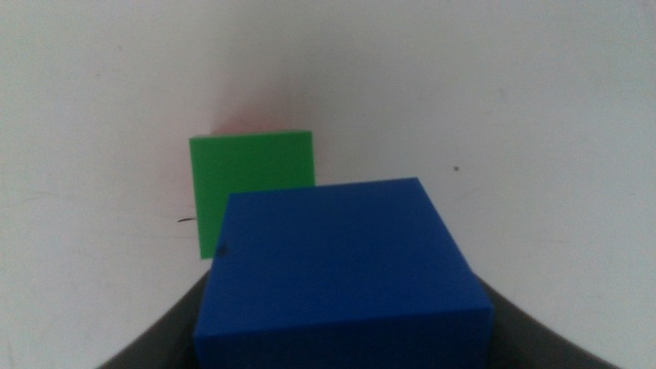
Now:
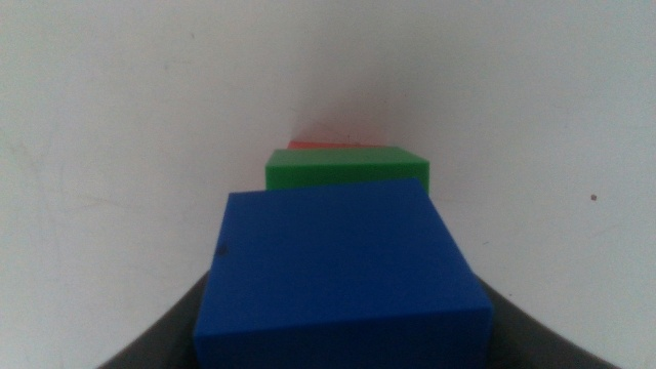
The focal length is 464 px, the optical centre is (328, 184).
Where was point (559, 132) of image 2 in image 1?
[425, 119]
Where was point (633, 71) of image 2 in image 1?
[477, 69]
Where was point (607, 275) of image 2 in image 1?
[473, 229]
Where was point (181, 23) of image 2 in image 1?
[109, 38]
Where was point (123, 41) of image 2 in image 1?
[57, 54]
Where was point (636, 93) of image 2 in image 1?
[480, 86]
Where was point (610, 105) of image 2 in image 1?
[462, 95]
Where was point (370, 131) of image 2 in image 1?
[277, 123]
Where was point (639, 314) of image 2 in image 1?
[501, 259]
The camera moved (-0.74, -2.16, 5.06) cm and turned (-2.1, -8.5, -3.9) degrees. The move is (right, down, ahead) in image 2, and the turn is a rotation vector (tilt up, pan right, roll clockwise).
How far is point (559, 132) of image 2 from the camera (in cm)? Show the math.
Same point in image 1: (425, 119)
Lens distortion: small
With the camera's turn undone = (425, 119) rotated by (2.1, 8.5, 3.9) degrees = (506, 108)
Parallax in x = 506 - 559 = -53 px
Pixels from centre = 506 - 328 = 178 px
Depth = (focal length * move right - pixels from centre * move ahead) / parallax = (464 * (-0.74) - 178 * 5.06) / (-53) = (-343.36 - 900.68) / (-53) = -1244.04 / (-53) = 23.5 cm
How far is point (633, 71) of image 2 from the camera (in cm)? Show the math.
Same point in image 1: (477, 69)
Lens distortion: small
With the camera's turn undone = (477, 69) rotated by (2.1, 8.5, 3.9) degrees = (568, 56)
Parallax in x = 568 - 633 = -65 px
Pixels from centre = 568 - 328 = 240 px
Depth = (focal length * move right - pixels from centre * move ahead) / parallax = (464 * (-0.74) - 240 * 5.06) / (-65) = (-343.36 - 1214.4) / (-65) = -1557.76 / (-65) = 24.0 cm
